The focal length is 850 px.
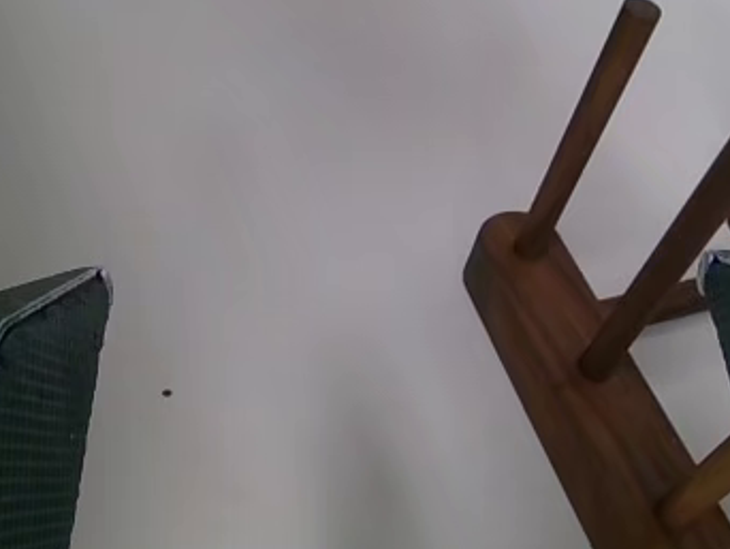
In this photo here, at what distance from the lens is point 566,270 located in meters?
0.226

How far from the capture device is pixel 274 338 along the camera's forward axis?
222mm

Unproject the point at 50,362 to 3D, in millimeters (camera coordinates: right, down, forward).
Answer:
(-30, 8, 80)

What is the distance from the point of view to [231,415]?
20.7 centimetres

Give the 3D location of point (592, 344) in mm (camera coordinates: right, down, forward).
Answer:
(54, 17, 203)

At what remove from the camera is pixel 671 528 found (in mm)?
186

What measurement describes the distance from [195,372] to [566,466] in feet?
0.308

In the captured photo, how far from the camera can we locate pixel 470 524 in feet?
0.657

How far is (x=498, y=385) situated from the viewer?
0.735 ft

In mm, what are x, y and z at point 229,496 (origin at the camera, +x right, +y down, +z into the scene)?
(-31, 51, 195)

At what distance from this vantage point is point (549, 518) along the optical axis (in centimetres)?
20.4

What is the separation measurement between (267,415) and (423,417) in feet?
0.129

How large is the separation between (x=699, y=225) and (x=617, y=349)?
1.66 inches

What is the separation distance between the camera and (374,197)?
0.256 metres

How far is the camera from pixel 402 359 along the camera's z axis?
0.225 m
